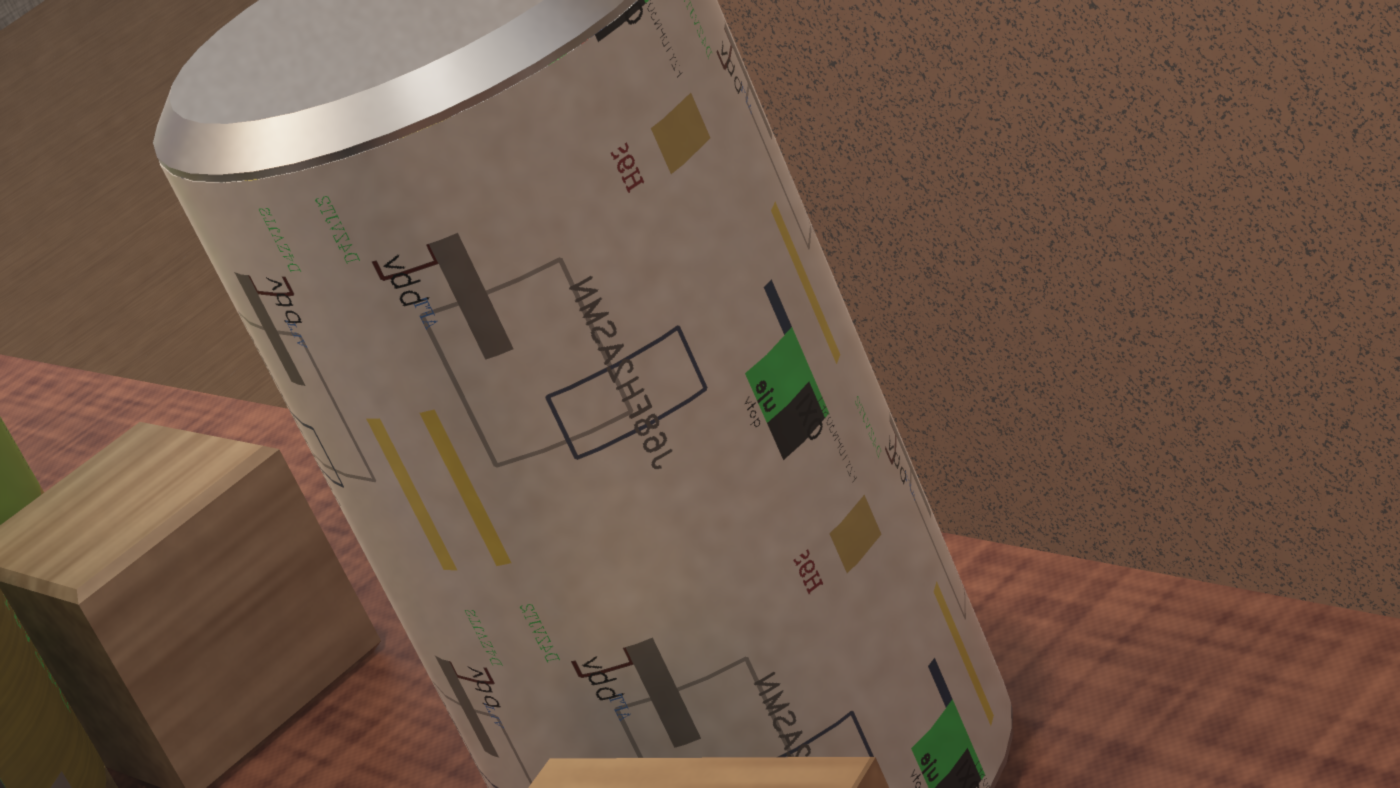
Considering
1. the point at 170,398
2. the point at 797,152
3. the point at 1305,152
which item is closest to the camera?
the point at 170,398

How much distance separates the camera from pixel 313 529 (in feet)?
1.503

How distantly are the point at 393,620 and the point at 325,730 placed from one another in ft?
0.093

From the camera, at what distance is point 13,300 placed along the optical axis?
3109 millimetres

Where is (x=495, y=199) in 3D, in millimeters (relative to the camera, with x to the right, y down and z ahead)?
(-22, -21, 312)

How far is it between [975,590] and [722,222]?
0.107m

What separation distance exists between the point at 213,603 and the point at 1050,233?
1.554ft

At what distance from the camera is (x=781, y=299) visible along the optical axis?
1.098ft

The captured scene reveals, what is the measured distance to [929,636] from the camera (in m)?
0.356

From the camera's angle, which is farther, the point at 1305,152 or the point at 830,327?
the point at 1305,152

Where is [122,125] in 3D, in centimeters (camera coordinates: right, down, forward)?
(-69.1, -32.1, 351.0)

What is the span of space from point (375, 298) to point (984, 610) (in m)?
0.126

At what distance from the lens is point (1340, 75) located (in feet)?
2.488

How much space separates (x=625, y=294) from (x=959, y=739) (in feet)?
0.255

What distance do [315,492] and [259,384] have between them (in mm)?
2136

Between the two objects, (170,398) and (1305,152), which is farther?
(1305,152)

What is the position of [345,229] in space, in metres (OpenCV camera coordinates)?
(-0.038, -0.018, 0.314)

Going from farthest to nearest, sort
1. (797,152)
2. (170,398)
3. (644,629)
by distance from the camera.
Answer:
(797,152) → (170,398) → (644,629)

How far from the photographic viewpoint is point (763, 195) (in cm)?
33.4

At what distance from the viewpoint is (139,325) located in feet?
9.495

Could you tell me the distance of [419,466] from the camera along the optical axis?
32.9 centimetres

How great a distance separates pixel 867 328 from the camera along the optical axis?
3.197 feet

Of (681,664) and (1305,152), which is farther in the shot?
(1305,152)
